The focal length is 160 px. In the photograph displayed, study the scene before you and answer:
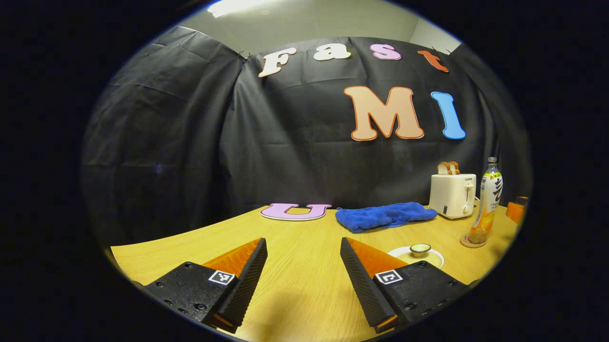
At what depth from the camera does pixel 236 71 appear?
1.003 m

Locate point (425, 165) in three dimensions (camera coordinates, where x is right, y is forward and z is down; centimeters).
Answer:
(68.1, 67.2, -5.5)

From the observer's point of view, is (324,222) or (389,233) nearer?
(389,233)

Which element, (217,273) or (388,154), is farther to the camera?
(388,154)

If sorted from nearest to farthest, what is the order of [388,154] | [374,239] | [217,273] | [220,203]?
[217,273]
[374,239]
[388,154]
[220,203]

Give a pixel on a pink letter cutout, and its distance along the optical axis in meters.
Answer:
(277, 212), 0.678 meters

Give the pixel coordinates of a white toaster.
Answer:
(452, 195)

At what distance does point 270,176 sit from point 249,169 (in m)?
0.157

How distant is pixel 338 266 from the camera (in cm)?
24.0

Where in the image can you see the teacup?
(416, 255)

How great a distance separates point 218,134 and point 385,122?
1105 millimetres

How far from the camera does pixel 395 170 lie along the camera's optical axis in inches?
28.35

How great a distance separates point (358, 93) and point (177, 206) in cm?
131.9

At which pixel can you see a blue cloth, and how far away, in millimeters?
(384, 216), 434 millimeters

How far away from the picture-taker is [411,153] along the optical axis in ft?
2.279

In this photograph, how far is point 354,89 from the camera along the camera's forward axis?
0.752m

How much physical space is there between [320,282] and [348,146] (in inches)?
28.99

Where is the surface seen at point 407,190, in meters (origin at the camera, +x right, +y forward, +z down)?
(0.559, 0.701, 0.108)

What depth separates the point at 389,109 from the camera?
0.712 metres

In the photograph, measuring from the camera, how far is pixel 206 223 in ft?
2.692

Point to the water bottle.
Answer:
[485,206]

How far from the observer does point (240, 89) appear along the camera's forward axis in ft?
3.178
